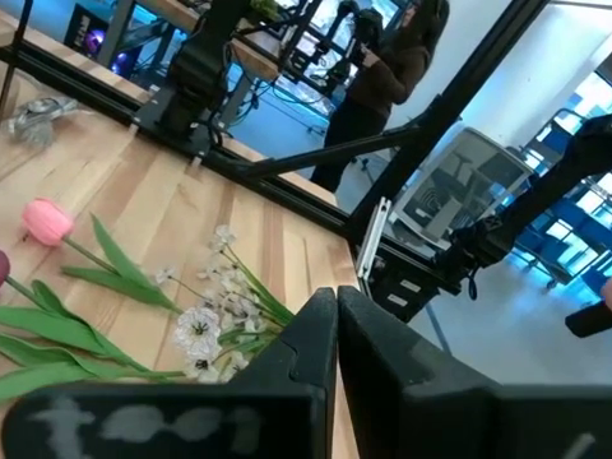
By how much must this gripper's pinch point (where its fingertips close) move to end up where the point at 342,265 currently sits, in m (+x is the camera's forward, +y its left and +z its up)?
(0.583, -0.051, -0.041)

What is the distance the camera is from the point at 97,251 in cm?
41.5

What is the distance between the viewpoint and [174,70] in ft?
1.965

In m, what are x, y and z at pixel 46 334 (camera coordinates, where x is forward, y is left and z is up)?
(0.305, 0.195, -0.079)

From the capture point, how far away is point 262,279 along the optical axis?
1.756ft

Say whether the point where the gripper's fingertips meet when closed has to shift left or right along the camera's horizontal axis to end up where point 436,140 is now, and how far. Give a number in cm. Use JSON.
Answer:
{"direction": "right", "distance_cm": 21.0}

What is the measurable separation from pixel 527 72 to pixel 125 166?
4499 mm

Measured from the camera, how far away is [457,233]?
84.4 cm

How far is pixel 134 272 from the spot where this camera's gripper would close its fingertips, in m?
0.351

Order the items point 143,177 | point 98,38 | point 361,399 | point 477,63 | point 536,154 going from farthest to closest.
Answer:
point 536,154 > point 98,38 > point 477,63 > point 143,177 > point 361,399

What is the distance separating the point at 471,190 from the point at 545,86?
2597 millimetres

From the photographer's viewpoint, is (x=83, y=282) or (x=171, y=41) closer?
(x=83, y=282)

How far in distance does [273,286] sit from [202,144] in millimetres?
298

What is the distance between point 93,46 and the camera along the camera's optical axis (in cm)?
228.6

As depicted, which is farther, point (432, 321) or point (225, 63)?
point (432, 321)

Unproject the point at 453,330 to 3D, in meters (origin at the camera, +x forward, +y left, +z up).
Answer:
(2.746, -0.981, -0.677)

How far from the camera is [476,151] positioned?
2.345 meters

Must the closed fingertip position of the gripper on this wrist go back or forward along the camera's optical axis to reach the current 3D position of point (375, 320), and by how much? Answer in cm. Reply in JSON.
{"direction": "back", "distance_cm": 2.7}

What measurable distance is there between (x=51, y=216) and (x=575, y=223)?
199.23 inches

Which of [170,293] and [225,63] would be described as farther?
[225,63]

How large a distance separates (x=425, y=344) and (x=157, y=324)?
1.176 feet

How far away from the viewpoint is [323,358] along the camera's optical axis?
0.066 metres

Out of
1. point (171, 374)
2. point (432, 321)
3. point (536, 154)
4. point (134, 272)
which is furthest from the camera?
point (536, 154)

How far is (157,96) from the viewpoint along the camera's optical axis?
739 millimetres

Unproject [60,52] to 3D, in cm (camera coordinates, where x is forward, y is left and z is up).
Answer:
(71.5, 43.0, 30.9)

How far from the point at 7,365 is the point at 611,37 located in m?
5.146

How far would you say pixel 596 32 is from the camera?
3.894m
